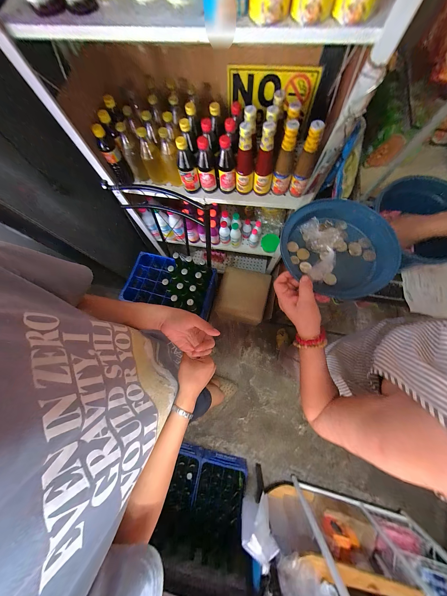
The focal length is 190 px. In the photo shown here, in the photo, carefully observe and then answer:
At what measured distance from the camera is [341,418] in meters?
0.329

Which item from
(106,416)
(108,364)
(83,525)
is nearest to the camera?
(83,525)

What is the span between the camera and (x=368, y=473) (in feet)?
3.827

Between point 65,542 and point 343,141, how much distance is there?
74.4cm

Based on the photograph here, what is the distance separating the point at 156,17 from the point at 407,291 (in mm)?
784

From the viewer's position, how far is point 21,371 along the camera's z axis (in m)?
0.188

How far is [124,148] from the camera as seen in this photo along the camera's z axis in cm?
60.6

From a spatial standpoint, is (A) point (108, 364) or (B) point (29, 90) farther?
(B) point (29, 90)

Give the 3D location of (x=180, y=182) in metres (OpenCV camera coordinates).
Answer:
(-0.151, -0.401, 0.660)

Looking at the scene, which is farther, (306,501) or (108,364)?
(306,501)

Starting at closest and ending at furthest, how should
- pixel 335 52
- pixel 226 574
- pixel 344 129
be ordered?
pixel 344 129
pixel 335 52
pixel 226 574

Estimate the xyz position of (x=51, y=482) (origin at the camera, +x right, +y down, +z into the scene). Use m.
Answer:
(-0.154, 0.166, 0.171)

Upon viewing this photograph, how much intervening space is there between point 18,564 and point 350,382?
0.536 metres

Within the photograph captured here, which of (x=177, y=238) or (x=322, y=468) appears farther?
(x=322, y=468)

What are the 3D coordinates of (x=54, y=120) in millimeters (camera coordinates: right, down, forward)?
(-430, -452, 484)

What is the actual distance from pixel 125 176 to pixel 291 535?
6.042 ft

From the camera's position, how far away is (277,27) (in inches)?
12.54

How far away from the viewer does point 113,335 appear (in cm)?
33.3

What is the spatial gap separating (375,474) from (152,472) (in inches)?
60.44

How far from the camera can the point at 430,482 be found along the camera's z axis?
21.7cm

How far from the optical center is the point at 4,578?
12.8 centimetres

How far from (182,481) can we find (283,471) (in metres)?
0.616

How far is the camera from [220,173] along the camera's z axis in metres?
0.605
